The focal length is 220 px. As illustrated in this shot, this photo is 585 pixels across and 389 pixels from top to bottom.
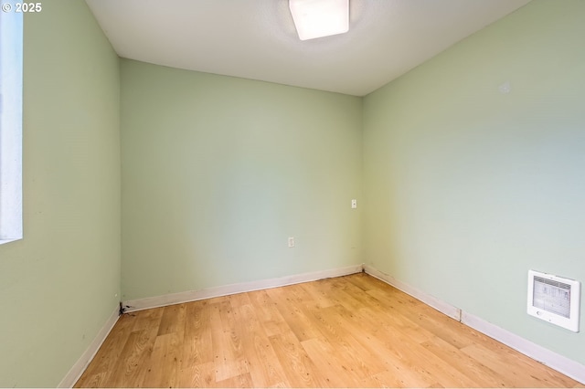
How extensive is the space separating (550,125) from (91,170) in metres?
3.08

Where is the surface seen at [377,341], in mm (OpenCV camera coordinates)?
(649, 1120, 1676)

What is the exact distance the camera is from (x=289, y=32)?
1749mm

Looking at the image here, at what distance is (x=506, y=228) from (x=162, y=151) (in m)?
3.01

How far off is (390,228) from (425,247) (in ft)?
1.50

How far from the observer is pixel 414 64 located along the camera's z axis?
88.4 inches

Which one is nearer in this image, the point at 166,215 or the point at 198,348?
the point at 198,348

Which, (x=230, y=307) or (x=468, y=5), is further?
(x=230, y=307)

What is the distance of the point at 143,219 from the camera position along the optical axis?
2141 millimetres

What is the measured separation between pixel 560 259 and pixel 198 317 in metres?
2.71

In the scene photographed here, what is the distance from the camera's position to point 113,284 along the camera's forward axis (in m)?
1.92

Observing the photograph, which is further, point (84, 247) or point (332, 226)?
point (332, 226)

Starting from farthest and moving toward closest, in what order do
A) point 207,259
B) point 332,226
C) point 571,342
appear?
point 332,226 > point 207,259 > point 571,342

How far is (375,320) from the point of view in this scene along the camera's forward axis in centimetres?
196

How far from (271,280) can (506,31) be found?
3.01 m

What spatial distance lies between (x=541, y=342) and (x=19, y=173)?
306cm

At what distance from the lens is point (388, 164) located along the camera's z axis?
2.67 meters

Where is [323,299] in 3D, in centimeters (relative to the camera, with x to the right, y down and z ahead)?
(32, 111, 232)

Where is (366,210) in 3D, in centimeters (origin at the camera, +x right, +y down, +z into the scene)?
(102, 22, 302)

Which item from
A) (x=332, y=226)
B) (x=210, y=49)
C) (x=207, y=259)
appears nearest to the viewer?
(x=210, y=49)

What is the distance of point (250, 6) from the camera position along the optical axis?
1.50 meters

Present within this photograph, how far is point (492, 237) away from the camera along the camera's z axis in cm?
172

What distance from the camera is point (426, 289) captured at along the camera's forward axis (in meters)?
2.23
